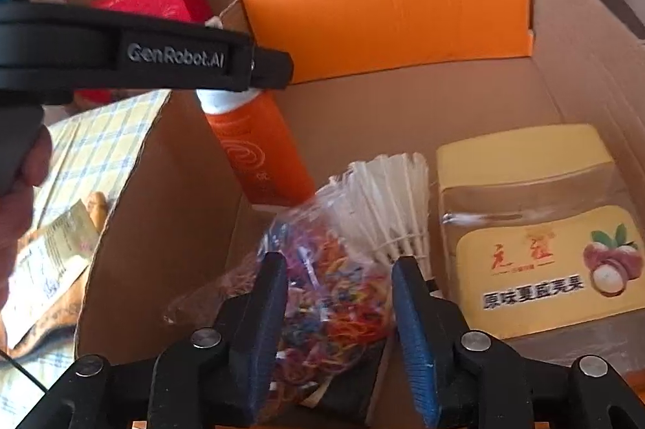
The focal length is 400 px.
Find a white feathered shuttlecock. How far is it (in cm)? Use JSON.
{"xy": [382, 205], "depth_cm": 17.8}
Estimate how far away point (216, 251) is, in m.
0.226
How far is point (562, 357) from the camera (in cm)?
10.6
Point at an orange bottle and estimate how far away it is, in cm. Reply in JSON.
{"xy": [235, 112], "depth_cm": 17.2}
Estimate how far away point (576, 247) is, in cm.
13.0
